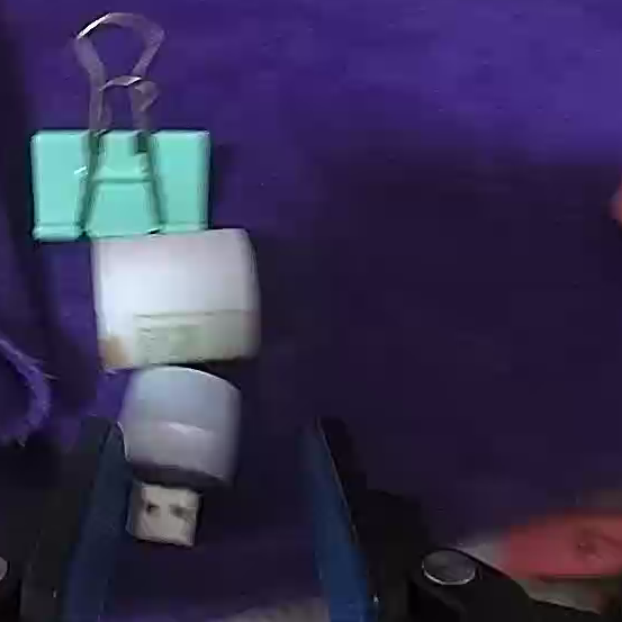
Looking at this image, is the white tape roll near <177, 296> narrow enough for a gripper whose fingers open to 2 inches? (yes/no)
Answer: yes
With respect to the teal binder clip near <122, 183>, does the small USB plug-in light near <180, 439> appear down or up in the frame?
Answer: down
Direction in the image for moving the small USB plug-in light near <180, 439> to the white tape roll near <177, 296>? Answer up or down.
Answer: up
